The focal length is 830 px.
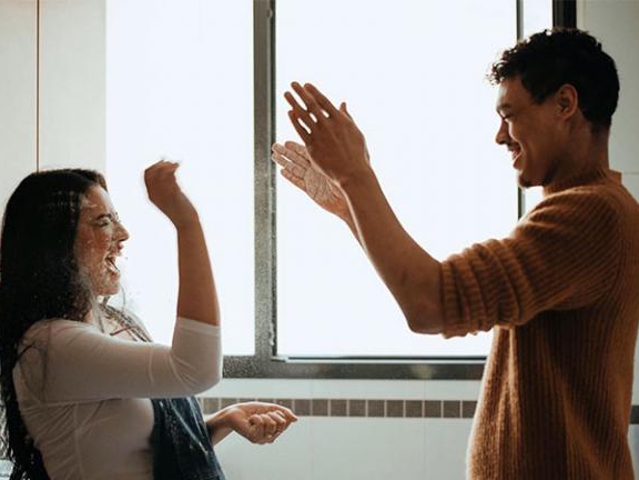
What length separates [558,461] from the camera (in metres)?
0.92

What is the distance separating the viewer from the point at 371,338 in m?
1.88

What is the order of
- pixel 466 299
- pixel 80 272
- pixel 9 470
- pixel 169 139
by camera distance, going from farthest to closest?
1. pixel 169 139
2. pixel 9 470
3. pixel 80 272
4. pixel 466 299

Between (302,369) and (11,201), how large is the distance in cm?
95

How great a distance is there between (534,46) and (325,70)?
3.01ft

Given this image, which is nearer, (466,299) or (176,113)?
(466,299)

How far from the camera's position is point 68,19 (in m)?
1.54

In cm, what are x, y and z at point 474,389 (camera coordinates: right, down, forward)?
(34, 33, 185)

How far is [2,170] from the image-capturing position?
4.14 ft

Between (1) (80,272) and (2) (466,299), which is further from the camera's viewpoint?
(1) (80,272)

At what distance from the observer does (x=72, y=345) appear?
0.91 m

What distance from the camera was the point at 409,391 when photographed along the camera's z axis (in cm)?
183

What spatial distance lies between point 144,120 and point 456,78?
69cm

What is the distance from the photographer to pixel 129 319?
114cm

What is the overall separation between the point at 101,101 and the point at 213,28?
1.04 ft

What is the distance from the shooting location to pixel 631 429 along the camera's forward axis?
70.4 inches

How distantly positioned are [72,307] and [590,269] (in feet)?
1.95

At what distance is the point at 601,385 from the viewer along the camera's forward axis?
921 millimetres

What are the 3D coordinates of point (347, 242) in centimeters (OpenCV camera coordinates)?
(6, 1, 186)

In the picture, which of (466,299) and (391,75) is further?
(391,75)

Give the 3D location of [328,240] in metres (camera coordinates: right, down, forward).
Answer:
(0.02, 0.00, 1.86)

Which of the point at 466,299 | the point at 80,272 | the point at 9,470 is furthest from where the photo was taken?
the point at 9,470

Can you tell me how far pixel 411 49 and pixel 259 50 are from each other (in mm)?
337
